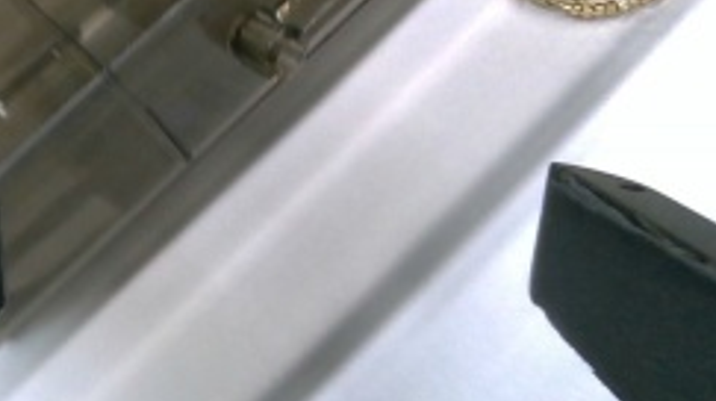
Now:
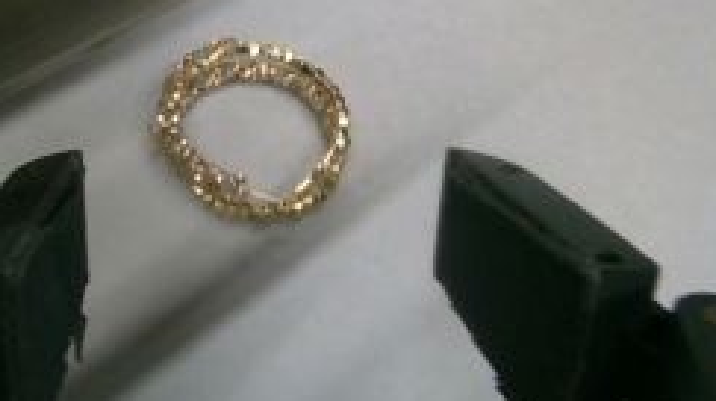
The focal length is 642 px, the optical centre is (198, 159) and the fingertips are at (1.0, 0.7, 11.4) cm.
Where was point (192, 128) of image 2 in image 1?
out of view
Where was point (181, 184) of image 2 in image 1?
[551, 9]
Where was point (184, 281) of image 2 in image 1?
[579, 65]
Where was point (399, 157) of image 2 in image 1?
out of view
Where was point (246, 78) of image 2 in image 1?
out of view
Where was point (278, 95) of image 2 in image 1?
out of view
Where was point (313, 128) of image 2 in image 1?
out of view
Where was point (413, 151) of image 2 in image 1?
out of view
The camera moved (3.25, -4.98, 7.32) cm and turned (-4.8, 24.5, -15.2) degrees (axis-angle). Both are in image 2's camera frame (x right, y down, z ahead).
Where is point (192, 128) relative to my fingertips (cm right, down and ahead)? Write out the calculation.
Same point in image 1: out of view, so can't triangulate
Estimated depth ≈ 15.2 cm
Right of the camera = (x - centre x) × depth / focal length = (192 - 198) × 15.2 / 642 = -0.1 cm
Down from the camera = (y - centre y) × depth / focal length = (128 - 159) × 15.2 / 642 = -0.7 cm
From the fingertips = (right, down, depth) - fingertips = (-0.1, -0.7, 15.2) - (1.0, 0.7, 11.4) = (-1.1, -1.4, 3.8) cm
Would closing now pinch that exact spot? no
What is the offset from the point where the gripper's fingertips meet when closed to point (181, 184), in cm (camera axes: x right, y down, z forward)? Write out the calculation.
Same point in image 1: (551, 9)
Lens distortion: small
Corrected for the turn = (551, 9) rotated by (4.8, -24.5, 15.2) degrees = (281, 28)
Parallax in y = 28 - 184 = -156 px
Pixels from centre = 28 - 159 = -131 px
Depth = (focal length × move down - pixels from centre × move ahead) / parallax = (642 × (-4.98) - (-131) × 7.32) / (-156) = (-3197.16 - (-958.92)) / (-156) = -2238.24 / (-156) = 14.3 cm
Right of the camera = (x - centre x) × depth / focal length = (181 - 198) × 14.3 / 642 = -0.4 cm
Down from the camera = (y - centre y) × depth / focal length = (184 - 159) × 14.3 / 642 = 0.6 cm
From the fingertips = (right, down, depth) - fingertips = (-0.4, 0.6, 14.3) - (1.0, 0.7, 11.4) = (-1.4, -0.1, 2.9) cm
Would closing now pinch that exact spot? no
